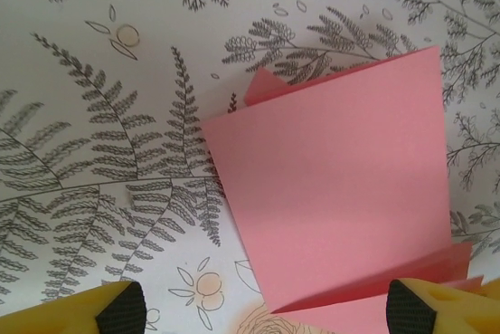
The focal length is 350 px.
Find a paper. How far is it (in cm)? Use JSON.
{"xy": [333, 166], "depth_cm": 14.4}
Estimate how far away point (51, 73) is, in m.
0.114
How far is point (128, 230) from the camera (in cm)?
13.0
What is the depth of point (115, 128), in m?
0.124
